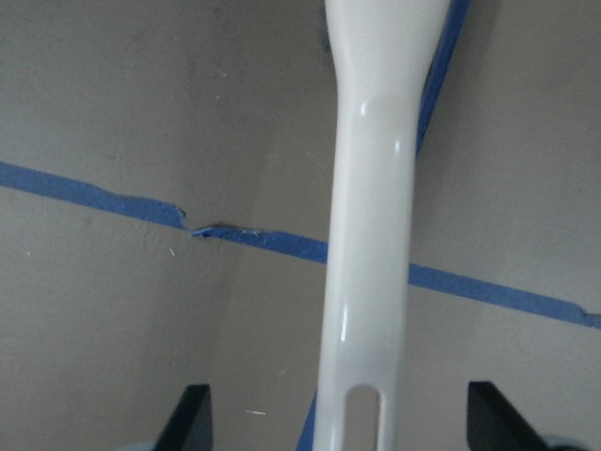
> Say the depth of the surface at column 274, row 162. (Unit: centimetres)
19.0cm
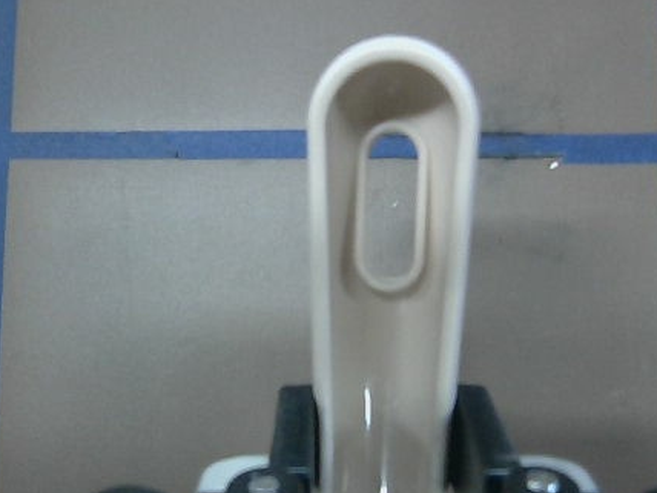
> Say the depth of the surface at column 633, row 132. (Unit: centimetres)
23.3cm
